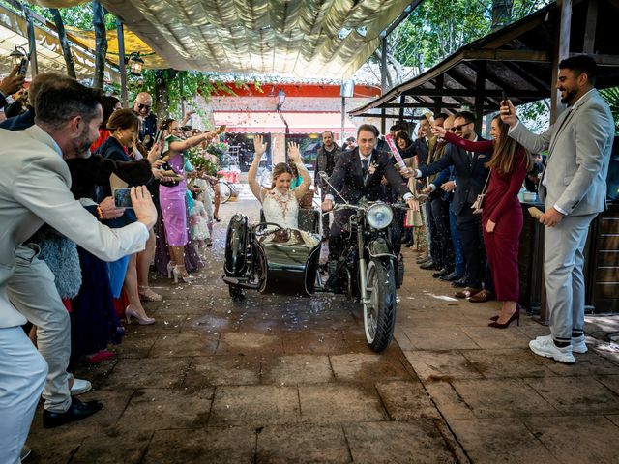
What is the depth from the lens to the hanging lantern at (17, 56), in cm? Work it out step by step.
Opposite edges: (16, 45), (16, 64)
Physical span parallel to the image plane: about 26.0 cm
Apparent span = 64 - 45 = 19 px
Focal length: about 490 px
Distance from the camera = focal length * physical span / apparent span = 490 * 26.0 / 19 = 670.5 cm
